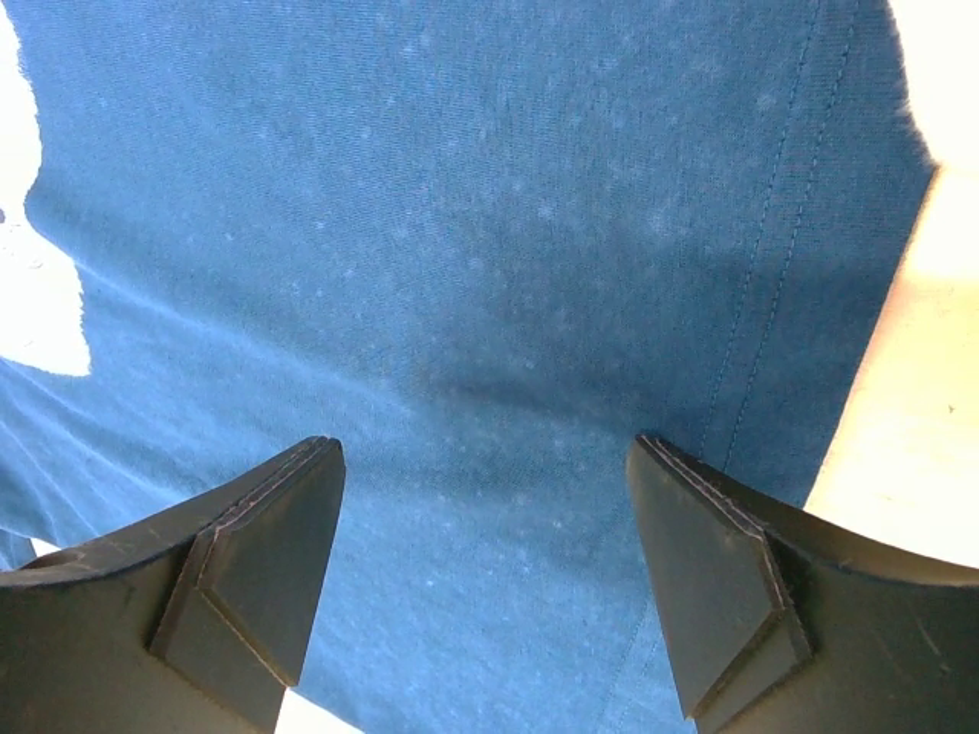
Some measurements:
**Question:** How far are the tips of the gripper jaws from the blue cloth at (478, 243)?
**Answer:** 1.9 in from the fingertips.

